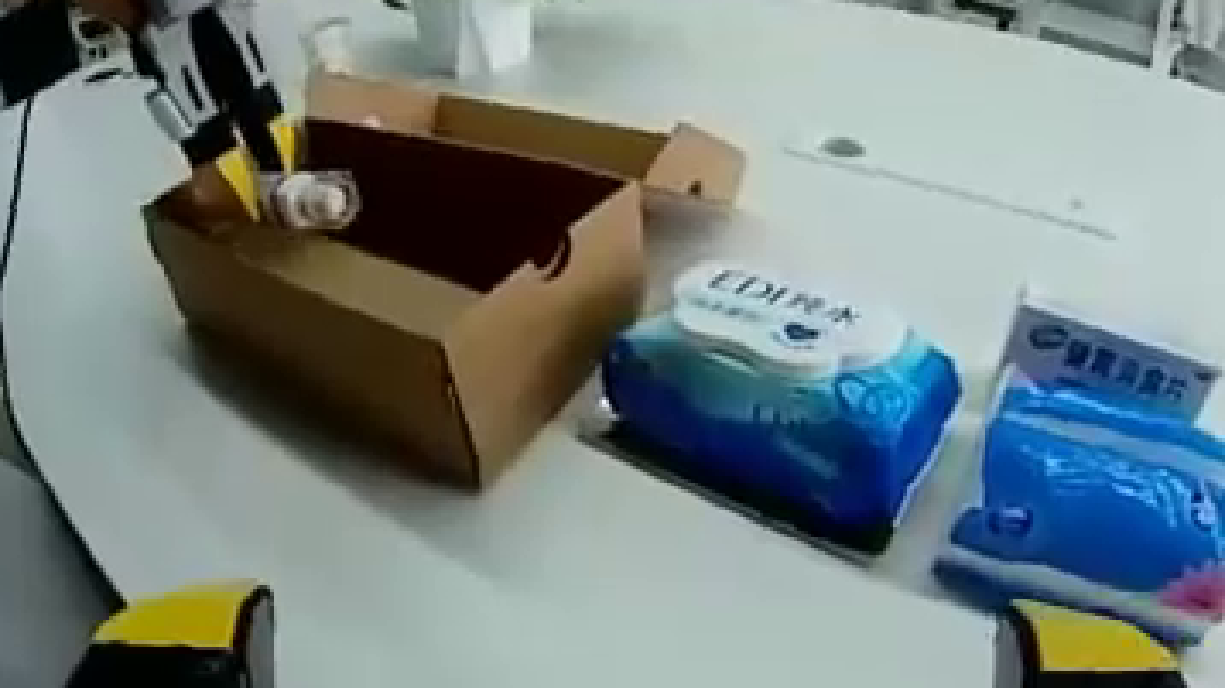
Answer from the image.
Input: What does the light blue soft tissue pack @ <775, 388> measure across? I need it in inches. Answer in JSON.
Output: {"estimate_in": 5.4}
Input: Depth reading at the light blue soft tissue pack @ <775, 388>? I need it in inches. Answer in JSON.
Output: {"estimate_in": 11.2}
